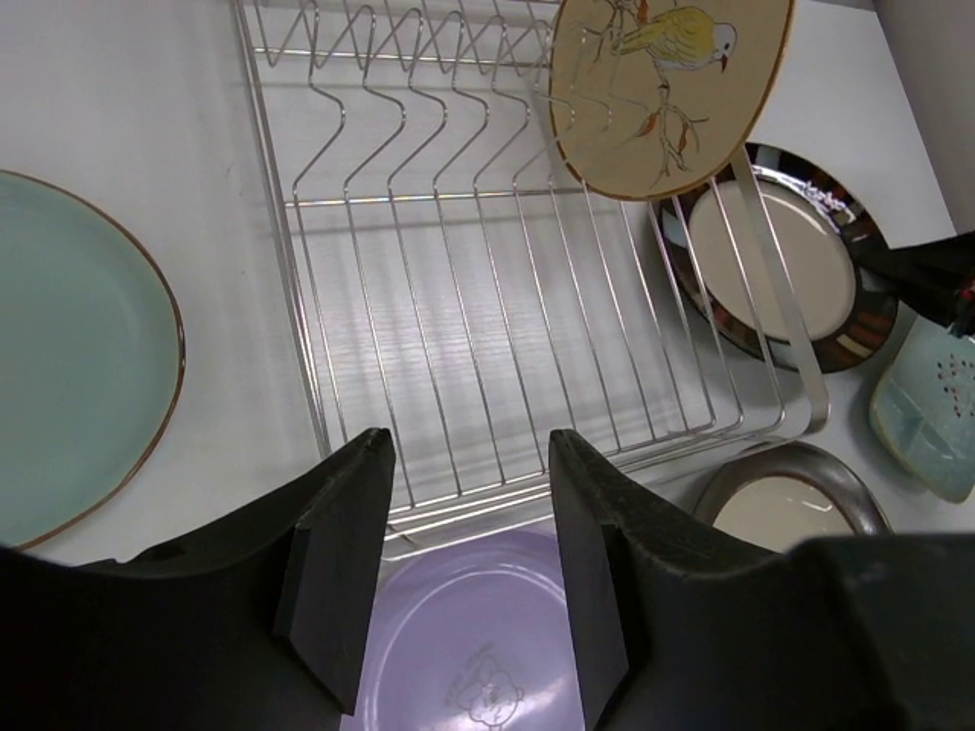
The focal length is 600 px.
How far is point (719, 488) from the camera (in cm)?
42.8
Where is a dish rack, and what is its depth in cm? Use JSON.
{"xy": [485, 305], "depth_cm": 41.5}
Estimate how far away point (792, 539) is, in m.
0.456
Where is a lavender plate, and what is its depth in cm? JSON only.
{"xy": [468, 651], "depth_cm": 35.4}
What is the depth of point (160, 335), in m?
0.322
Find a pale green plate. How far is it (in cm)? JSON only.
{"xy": [93, 354], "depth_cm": 31.4}
